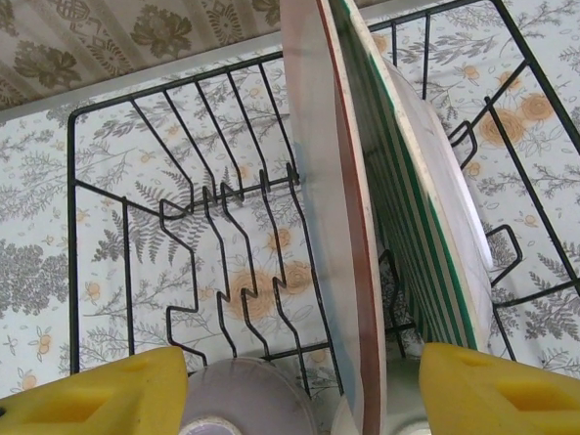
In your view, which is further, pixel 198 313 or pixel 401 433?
pixel 198 313

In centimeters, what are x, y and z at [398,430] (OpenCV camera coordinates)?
(6.1, 11.9, 21.1)

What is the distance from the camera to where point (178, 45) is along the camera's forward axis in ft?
1.490

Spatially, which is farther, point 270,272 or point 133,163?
point 133,163

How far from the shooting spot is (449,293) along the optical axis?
4.38 inches

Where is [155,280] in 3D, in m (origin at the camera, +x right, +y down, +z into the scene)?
(-0.126, 0.058, 0.359)

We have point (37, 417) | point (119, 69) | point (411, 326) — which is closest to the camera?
point (37, 417)

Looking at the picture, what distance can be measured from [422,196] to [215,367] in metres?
0.218

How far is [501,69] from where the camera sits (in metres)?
0.378

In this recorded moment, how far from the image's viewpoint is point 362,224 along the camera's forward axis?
3.92 inches

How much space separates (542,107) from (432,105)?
10.2 cm

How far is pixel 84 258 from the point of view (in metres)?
0.377

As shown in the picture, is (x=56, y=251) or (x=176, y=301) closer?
(x=176, y=301)

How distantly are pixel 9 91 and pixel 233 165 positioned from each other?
12.26 inches

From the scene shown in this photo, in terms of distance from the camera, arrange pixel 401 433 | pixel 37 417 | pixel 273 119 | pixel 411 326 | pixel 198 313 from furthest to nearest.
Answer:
pixel 273 119 > pixel 198 313 > pixel 411 326 > pixel 401 433 > pixel 37 417

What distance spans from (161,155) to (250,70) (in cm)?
13.6

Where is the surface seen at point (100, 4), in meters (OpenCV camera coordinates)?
(-0.194, -0.218, 0.390)

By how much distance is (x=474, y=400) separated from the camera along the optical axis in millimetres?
66

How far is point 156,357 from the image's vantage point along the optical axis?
8.4cm

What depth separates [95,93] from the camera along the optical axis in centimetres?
46.5

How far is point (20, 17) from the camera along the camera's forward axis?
1.272ft

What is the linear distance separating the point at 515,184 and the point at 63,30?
483mm

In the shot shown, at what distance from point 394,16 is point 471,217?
0.325m
